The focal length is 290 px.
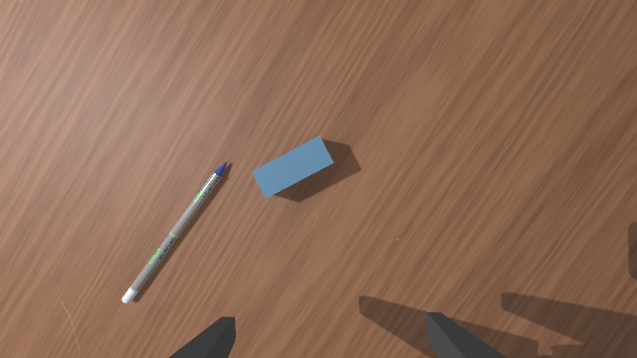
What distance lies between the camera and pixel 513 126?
0.704 ft

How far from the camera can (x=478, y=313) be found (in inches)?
8.81

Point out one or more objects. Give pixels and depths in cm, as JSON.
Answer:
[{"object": "block", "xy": [293, 167], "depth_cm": 19.6}, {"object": "pen", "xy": [173, 235], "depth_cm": 21.6}]

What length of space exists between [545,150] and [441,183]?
0.080 meters

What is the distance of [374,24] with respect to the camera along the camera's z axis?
0.212 metres

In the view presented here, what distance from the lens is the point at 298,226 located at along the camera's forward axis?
222 mm

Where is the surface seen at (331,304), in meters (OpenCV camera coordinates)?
(0.010, 0.098, 0.225)

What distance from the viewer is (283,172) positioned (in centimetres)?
19.6

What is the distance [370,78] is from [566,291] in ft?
0.726

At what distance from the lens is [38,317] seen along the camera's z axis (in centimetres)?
22.9

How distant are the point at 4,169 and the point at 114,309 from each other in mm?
137

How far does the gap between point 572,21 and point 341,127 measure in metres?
0.183

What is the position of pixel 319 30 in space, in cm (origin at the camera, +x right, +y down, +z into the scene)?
(0.1, -10.9, 21.2)

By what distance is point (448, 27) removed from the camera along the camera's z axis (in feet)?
0.692

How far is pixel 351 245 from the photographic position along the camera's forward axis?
0.728 feet
